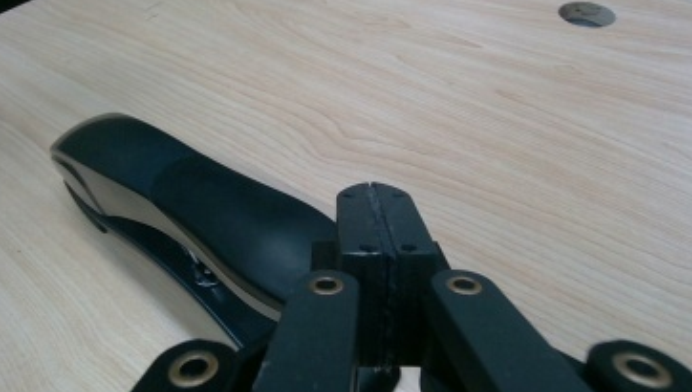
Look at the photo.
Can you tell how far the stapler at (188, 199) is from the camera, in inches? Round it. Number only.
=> 6
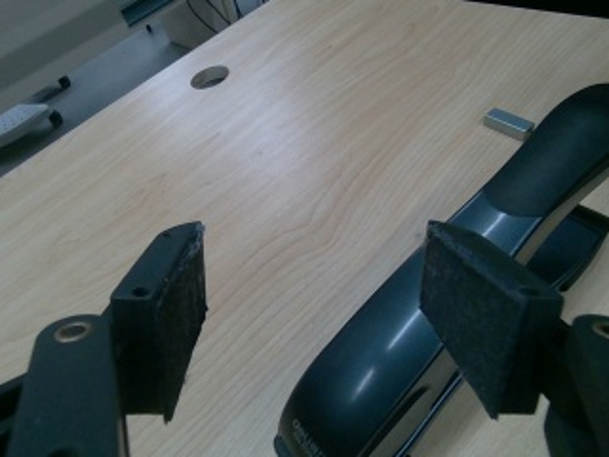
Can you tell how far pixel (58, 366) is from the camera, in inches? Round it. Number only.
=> 2
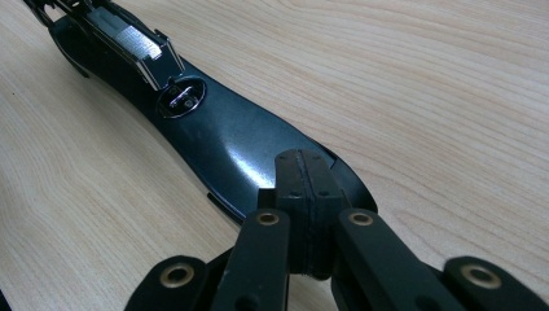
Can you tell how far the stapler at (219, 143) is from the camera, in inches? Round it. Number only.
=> 5
